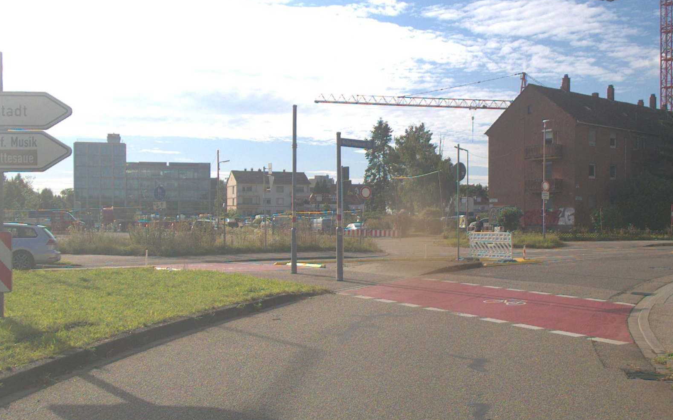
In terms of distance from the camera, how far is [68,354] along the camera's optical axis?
7043mm

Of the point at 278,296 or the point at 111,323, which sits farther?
the point at 278,296

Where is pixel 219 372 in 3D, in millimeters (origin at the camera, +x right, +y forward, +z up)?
(-1180, 6933, -1571)

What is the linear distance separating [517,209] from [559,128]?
8039 millimetres

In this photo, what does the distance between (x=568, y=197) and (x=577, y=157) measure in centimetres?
337

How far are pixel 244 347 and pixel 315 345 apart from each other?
0.85m

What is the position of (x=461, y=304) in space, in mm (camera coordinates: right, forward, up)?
(2290, 12514, -1645)

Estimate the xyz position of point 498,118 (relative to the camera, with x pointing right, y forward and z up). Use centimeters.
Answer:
(1532, 6472, 825)

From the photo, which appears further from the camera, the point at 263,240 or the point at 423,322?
the point at 263,240

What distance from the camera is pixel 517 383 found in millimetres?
6680

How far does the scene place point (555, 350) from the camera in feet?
27.3

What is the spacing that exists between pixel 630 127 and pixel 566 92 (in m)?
6.50

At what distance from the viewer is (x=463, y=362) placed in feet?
24.9

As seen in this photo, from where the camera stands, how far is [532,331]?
9.85 meters

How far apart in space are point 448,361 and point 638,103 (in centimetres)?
7748

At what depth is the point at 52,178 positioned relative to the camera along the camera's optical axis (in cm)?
931

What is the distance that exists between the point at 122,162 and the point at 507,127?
58137 mm

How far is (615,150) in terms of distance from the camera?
2455 inches

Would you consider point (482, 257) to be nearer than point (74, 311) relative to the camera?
No

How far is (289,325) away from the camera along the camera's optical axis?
1001 centimetres

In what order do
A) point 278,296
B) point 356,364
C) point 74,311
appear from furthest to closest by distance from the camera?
point 278,296 > point 74,311 > point 356,364

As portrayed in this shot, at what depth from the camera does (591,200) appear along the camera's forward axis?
60.2 m

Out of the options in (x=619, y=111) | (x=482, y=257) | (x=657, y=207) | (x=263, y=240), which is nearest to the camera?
(x=482, y=257)
